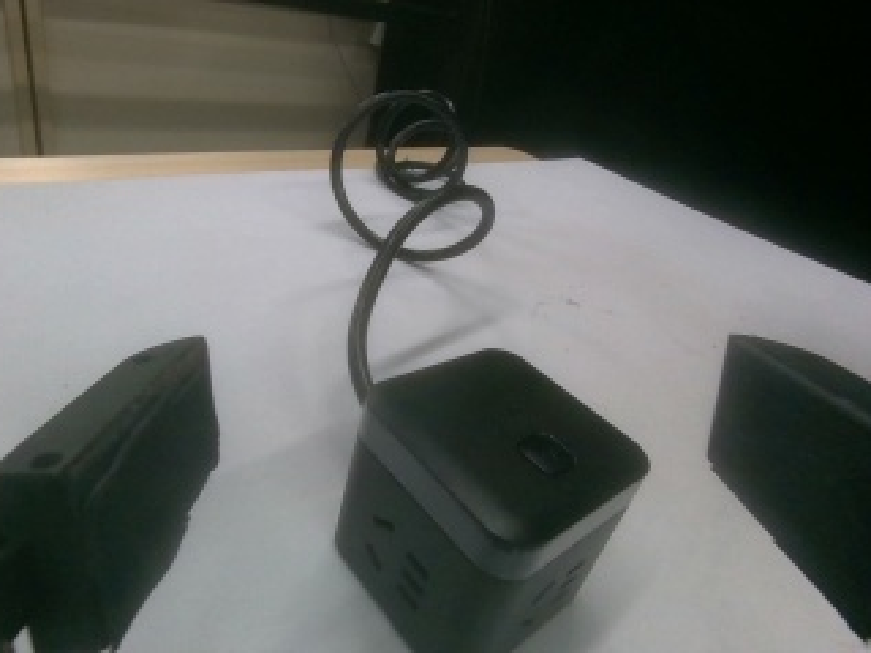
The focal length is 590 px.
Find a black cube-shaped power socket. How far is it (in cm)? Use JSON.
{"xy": [496, 474], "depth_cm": 13.5}
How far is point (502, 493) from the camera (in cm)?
13.1
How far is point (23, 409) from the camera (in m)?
0.20
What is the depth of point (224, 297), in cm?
28.2
